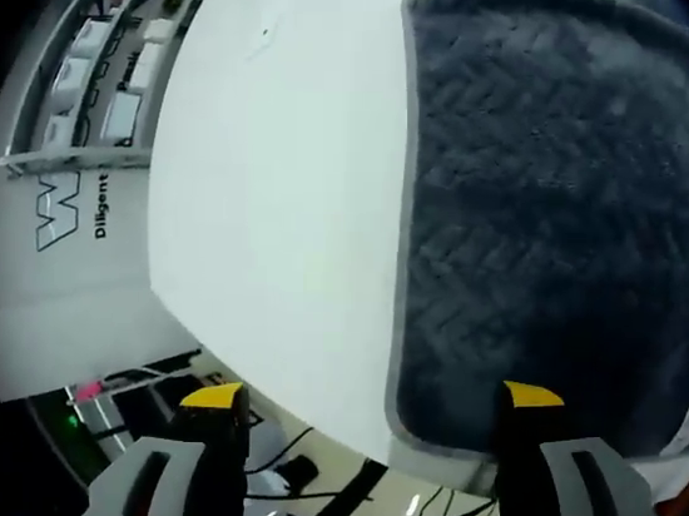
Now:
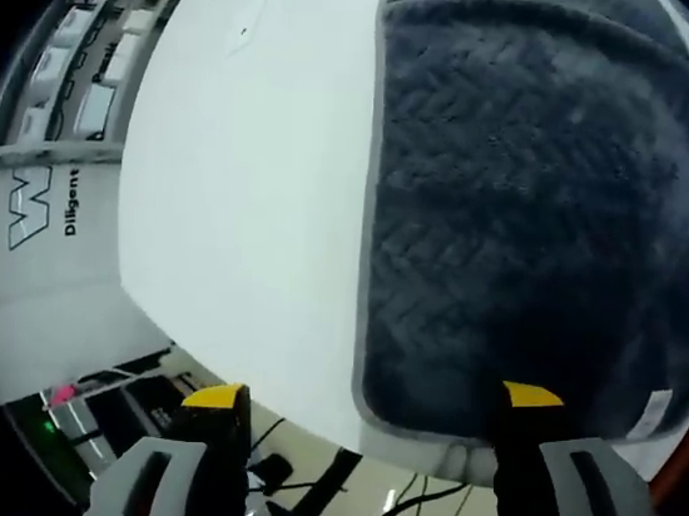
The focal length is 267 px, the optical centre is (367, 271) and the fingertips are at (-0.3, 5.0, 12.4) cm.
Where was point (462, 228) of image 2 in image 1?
[506, 229]
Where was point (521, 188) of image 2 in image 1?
[569, 185]
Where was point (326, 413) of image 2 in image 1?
[356, 425]
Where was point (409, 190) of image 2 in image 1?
[448, 189]
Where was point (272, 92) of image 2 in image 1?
[300, 91]
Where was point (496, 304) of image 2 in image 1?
[539, 310]
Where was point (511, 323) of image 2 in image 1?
[555, 331]
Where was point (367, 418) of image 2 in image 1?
[399, 434]
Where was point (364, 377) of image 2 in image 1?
[399, 392]
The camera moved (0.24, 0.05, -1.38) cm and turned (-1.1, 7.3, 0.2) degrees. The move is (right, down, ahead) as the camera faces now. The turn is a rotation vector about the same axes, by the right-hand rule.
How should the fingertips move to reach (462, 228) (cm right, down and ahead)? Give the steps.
In image 1: (506, 229)
Lens distortion: too large to triangulate
Estimated depth ≈ 15.5 cm
Right of the camera ≈ 5.9 cm
Down from the camera ≈ -2.6 cm
From the fingertips = (right, down, depth) - fingertips = (5.9, -2.6, 15.5) - (-0.3, 5.0, 12.4) = (6.2, -7.6, 3.1) cm
Between the fingers? no
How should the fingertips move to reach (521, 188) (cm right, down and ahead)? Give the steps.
In image 1: (569, 185)
Lens distortion: too large to triangulate
Estimated depth ≈ 13.5 cm
Right of the camera ≈ 9.3 cm
Down from the camera ≈ -5.0 cm
From the fingertips = (right, down, depth) - fingertips = (9.3, -5.0, 13.5) - (-0.3, 5.0, 12.4) = (9.6, -10.0, 1.1) cm
Between the fingers? no
